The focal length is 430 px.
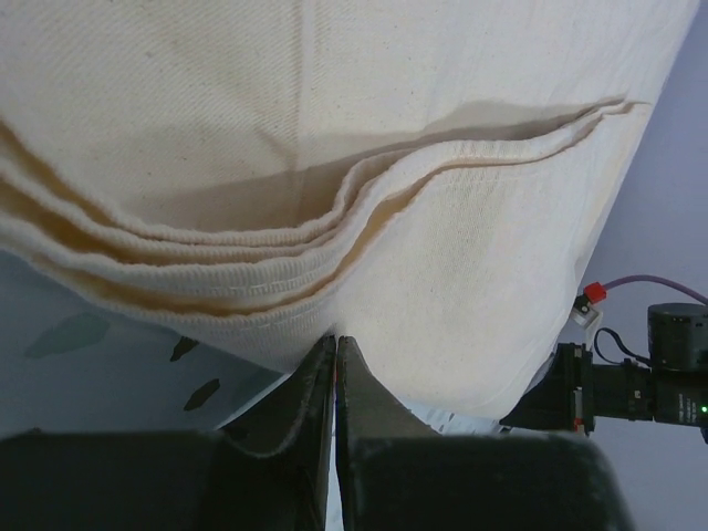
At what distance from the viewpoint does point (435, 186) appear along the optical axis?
0.15 m

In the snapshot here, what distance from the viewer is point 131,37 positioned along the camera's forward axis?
0.07m

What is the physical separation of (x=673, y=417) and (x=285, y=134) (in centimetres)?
49.5

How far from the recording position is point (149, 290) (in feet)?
0.27

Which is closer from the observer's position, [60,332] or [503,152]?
[60,332]

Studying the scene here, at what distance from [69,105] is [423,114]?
10.2cm

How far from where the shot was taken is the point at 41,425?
0.282 ft

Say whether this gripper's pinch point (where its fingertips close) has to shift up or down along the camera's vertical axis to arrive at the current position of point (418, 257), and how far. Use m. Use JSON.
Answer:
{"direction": "up", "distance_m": 0.029}

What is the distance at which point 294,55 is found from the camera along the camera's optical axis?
9.2 centimetres

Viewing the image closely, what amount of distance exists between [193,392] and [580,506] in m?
0.11

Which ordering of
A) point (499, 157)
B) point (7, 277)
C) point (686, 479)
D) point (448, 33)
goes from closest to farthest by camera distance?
1. point (7, 277)
2. point (448, 33)
3. point (499, 157)
4. point (686, 479)

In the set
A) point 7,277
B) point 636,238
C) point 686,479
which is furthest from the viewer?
point 686,479

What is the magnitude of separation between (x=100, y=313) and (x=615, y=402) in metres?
0.50

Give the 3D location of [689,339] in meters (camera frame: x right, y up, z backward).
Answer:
(0.315, -0.067, -0.408)

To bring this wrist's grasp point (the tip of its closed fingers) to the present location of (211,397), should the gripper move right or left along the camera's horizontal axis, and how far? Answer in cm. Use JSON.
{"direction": "left", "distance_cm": 3.4}

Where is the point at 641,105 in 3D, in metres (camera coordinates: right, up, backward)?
(0.253, 0.148, -0.385)

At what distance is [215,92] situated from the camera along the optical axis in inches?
3.23

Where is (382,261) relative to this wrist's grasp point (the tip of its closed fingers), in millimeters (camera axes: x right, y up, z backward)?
(15, 27, -1)

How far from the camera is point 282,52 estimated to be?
0.292 ft

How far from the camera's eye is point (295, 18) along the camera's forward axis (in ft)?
0.29

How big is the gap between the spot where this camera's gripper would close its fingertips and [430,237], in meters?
0.05

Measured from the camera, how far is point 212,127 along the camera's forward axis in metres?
0.09

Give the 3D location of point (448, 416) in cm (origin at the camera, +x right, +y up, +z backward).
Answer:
(6.9, -11.6, -33.8)

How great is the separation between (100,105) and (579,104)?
0.899 feet

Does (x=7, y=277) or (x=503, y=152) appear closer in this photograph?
(x=7, y=277)

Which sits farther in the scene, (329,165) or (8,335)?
(329,165)

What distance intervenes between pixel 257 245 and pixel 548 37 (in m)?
0.17
